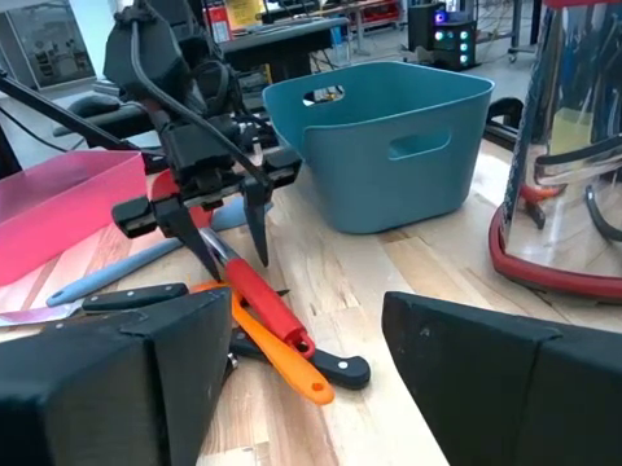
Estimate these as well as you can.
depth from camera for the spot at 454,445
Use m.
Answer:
About 0.085 metres
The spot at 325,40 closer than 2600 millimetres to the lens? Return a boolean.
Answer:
True
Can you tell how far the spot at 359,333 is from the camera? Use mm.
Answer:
About 310 millimetres
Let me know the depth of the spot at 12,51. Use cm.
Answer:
About 354.7 centimetres
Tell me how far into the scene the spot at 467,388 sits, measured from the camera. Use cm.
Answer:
About 7.9 centimetres
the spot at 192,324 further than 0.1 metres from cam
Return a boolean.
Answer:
False
